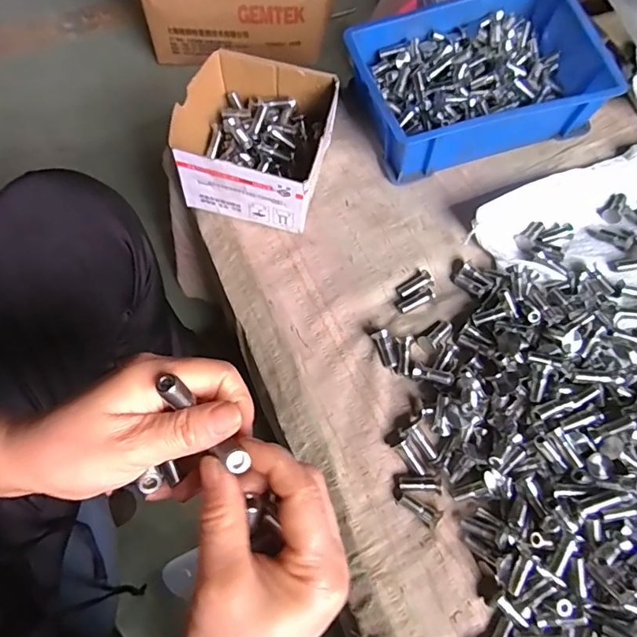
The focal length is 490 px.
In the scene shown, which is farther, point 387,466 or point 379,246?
point 379,246

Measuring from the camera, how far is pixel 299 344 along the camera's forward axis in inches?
18.13

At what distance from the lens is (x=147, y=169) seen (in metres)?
0.92

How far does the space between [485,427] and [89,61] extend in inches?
44.86

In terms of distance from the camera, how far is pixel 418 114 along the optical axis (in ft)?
1.78

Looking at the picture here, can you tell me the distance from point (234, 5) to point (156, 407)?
95.3 cm

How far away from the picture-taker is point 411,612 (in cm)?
37.4

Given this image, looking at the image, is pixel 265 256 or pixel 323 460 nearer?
pixel 323 460

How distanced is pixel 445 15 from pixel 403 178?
7.61 inches

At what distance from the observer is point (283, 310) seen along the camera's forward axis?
1.558 feet

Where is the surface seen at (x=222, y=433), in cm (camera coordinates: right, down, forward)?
(-4.6, 5.5, 23.5)

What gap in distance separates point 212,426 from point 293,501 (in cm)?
5.2

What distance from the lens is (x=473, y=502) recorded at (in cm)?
40.9

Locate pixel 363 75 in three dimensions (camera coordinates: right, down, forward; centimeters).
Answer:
(5.1, -27.7, 55.8)

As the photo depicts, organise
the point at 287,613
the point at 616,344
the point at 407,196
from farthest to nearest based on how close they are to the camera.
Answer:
the point at 407,196, the point at 616,344, the point at 287,613

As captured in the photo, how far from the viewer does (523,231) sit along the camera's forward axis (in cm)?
52.8

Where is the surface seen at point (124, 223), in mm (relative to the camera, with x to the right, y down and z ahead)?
(-159, -78, 402)

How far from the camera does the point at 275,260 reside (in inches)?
19.62

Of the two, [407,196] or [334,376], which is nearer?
[334,376]

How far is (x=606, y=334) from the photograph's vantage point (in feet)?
1.50

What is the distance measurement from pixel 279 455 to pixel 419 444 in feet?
0.74

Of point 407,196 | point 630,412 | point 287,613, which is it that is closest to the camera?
point 287,613

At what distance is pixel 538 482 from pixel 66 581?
44.6cm
